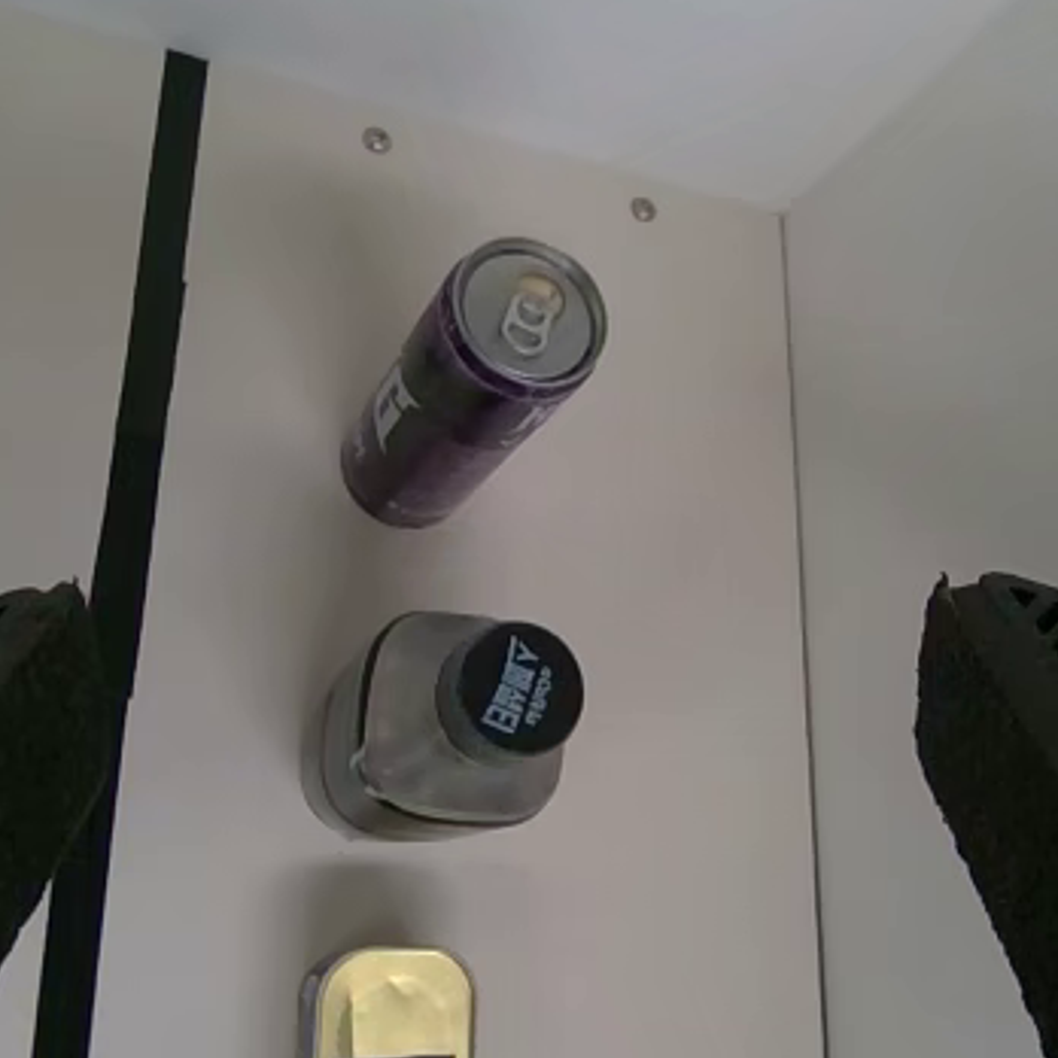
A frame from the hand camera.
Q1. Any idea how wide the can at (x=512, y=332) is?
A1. About 53 millimetres, judging by the image.

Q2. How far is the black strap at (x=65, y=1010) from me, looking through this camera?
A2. Roughly 410 millimetres.

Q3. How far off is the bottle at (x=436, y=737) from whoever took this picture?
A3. The depth is 350 millimetres.

